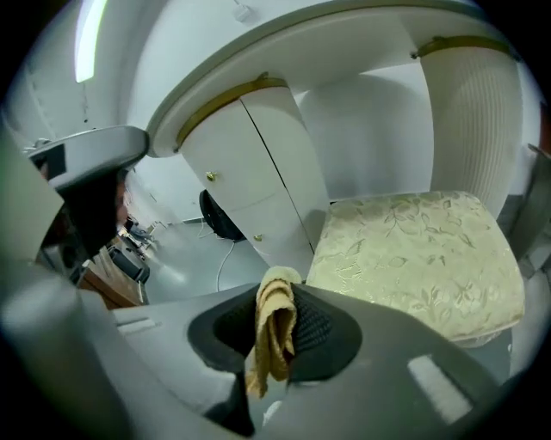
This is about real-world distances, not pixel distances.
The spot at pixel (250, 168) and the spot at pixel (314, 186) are 20.5cm apart.
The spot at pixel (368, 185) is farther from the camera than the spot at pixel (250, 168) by 35.9cm.
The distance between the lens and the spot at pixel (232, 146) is 24.2cm.
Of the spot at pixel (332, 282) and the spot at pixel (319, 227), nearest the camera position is the spot at pixel (332, 282).
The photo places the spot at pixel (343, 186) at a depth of 71.0cm.
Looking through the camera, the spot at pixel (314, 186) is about 38.0cm away.
